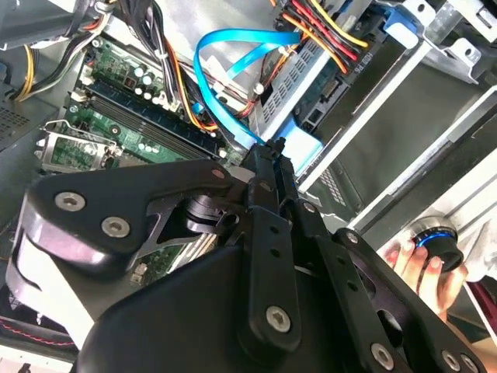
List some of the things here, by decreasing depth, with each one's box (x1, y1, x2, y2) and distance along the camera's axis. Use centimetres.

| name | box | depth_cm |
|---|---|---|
| green computer motherboard | [45, 39, 243, 284] | 33.0 |
| black RAM module | [85, 80, 224, 159] | 28.8 |

